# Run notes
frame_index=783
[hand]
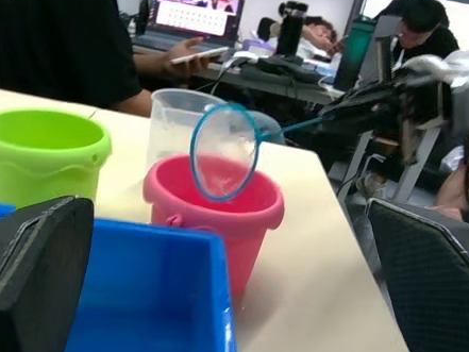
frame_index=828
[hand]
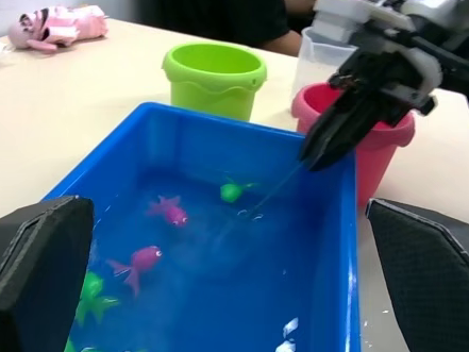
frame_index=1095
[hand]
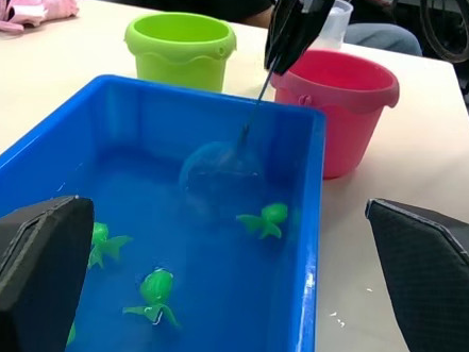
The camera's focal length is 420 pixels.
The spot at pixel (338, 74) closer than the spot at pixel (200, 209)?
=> no
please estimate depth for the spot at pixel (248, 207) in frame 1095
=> 0.324 metres
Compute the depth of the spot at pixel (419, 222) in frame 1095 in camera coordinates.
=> 0.080 metres
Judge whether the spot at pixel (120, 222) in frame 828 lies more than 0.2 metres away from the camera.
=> yes
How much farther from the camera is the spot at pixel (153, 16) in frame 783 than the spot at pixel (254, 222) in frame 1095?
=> 1.172 metres
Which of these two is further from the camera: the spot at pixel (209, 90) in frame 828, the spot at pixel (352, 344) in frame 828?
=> the spot at pixel (209, 90) in frame 828
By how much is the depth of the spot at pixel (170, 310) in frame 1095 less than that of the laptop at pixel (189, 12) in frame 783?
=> 1.221 metres
